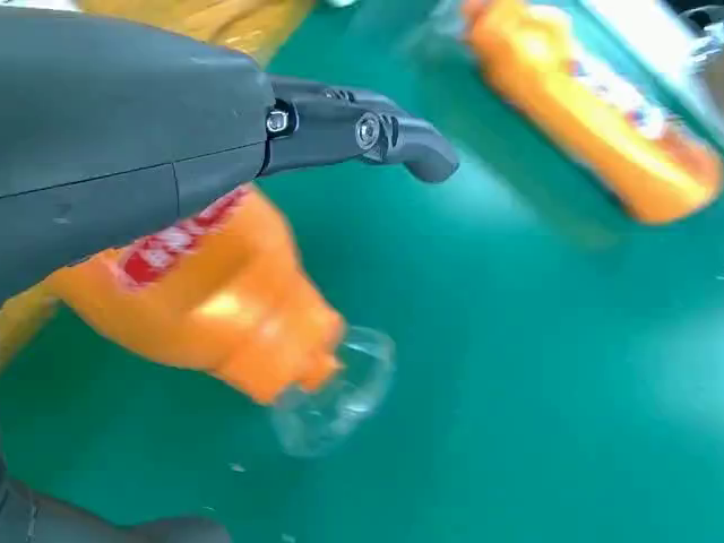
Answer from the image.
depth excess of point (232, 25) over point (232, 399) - 3 inches
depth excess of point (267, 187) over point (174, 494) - 3 inches
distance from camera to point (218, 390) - 8 inches
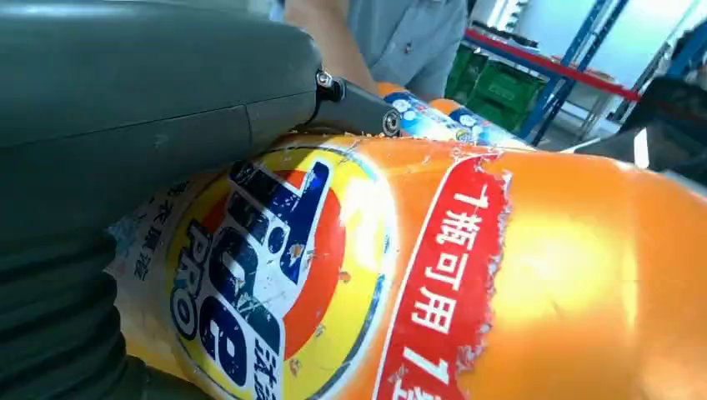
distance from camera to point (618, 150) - 27 inches
